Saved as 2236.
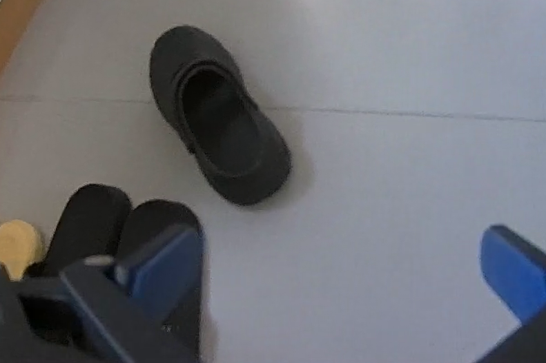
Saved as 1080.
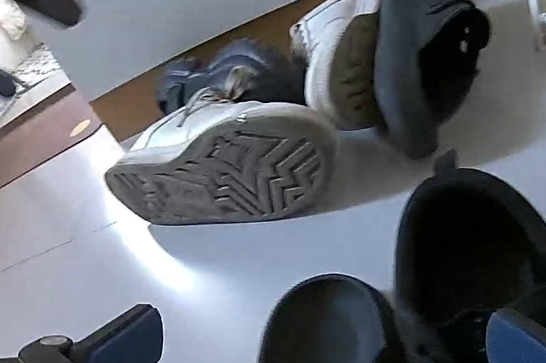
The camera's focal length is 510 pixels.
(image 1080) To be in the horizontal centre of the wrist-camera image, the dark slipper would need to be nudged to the left.
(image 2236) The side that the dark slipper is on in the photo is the left.
